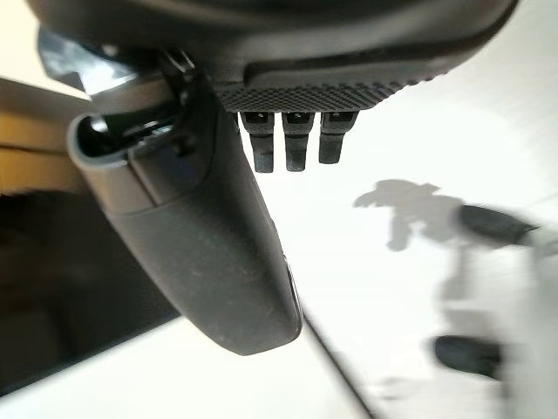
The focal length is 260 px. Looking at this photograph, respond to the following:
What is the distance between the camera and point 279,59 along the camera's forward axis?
61 mm

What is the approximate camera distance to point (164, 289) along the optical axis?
83 mm

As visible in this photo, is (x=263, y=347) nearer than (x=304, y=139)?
Yes

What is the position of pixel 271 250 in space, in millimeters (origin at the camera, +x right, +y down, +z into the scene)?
(-2, 10, 87)

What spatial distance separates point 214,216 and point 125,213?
2.0 cm

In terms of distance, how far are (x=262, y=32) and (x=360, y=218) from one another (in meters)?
0.599

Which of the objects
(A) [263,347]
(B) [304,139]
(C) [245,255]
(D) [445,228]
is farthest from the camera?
(D) [445,228]

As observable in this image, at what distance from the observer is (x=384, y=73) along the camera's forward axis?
0.227 feet

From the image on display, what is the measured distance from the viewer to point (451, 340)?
0.560 m

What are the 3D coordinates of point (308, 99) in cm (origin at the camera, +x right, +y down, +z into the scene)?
(0.9, -3.7, 8.1)

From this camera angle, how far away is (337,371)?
2.548ft

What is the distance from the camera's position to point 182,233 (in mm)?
68

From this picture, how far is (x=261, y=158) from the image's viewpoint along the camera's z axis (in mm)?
167

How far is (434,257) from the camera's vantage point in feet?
1.842

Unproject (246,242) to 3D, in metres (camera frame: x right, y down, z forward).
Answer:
(-0.009, 0.007, 0.076)

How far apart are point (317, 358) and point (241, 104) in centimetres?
81.5

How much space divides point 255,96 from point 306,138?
0.305ft

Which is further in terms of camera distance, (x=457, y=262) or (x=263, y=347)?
(x=457, y=262)

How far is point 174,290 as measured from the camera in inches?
3.25

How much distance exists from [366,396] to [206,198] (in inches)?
33.83

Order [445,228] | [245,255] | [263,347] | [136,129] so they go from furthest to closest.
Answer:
[445,228]
[263,347]
[245,255]
[136,129]

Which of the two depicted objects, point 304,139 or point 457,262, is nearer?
point 304,139
